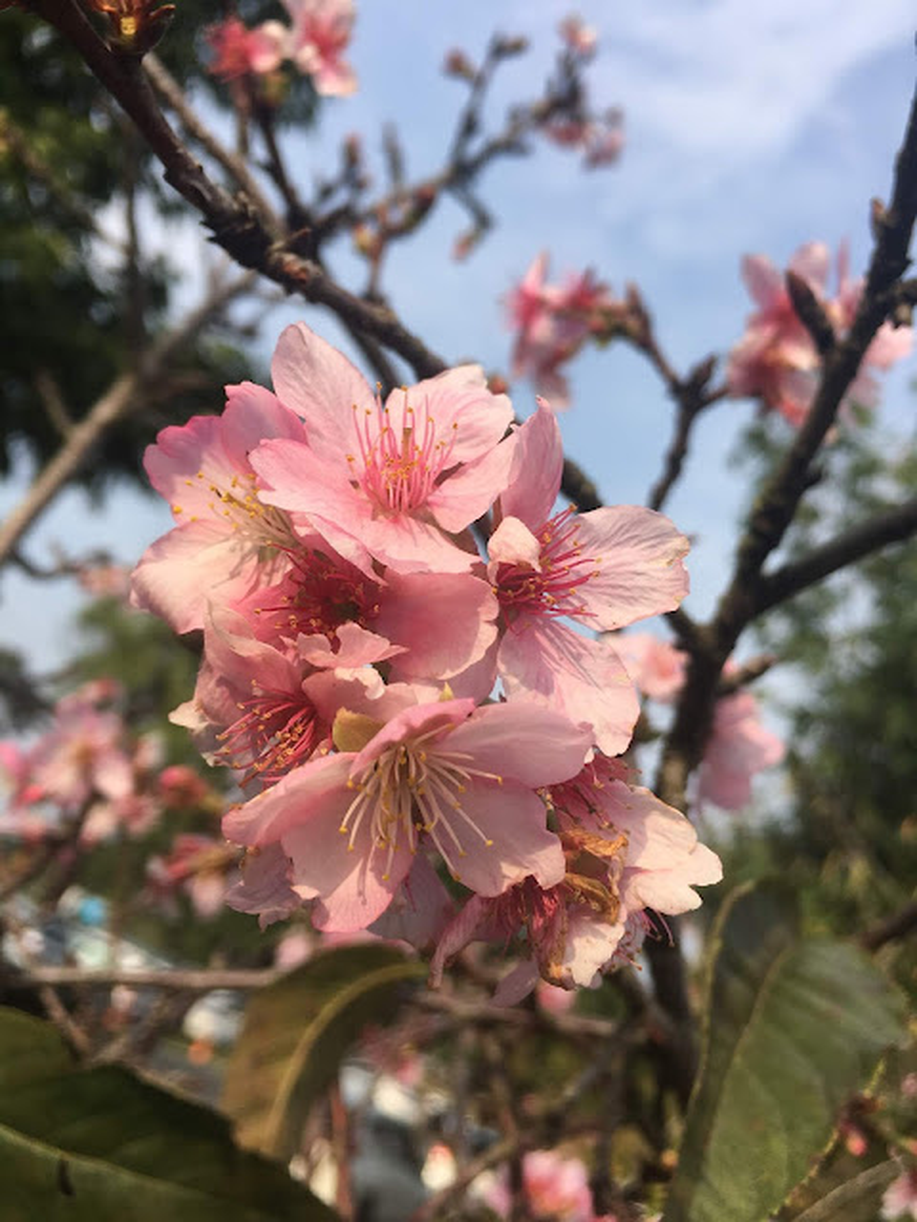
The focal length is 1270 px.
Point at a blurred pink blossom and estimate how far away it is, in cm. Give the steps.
Pixel: (791, 344)
Edge pixels: (761, 400), (847, 251)
Apparent span = sqrt((847 - 761)^2 + (400 - 251)^2) = 172 px
Physical span ≈ 3.6 cm
Distance = focal length * physical span / apparent span = 1270 * 3.6 / 172 = 26.6 cm
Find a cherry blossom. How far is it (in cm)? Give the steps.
Pixel: (415, 806)
Edge pixels: (228, 837), (583, 757)
Apparent span = sqrt((583 - 228)^2 + (837 - 757)^2) = 364 px
Physical span ≈ 3.8 cm
Distance = focal length * physical span / apparent span = 1270 * 3.8 / 364 = 13.3 cm
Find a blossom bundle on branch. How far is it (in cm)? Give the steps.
Pixel: (421, 663)
Edge pixels: (277, 348), (593, 978)
Apparent span = sqrt((593 - 277)^2 + (978 - 348)^2) = 705 px
Physical span ≈ 7.5 cm
Distance = focal length * physical span / apparent span = 1270 * 7.5 / 705 = 13.5 cm
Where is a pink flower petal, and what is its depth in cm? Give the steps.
Pixel: (522, 743)
Edge pixels: (451, 734), (587, 751)
Apparent span = sqrt((587 - 451)^2 + (751 - 734)^2) = 137 px
Physical span ≈ 1.3 cm
Distance = focal length * physical span / apparent span = 1270 * 1.3 / 137 = 12.1 cm
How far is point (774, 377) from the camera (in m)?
0.267
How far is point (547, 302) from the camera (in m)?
0.341
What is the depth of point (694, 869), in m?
0.134
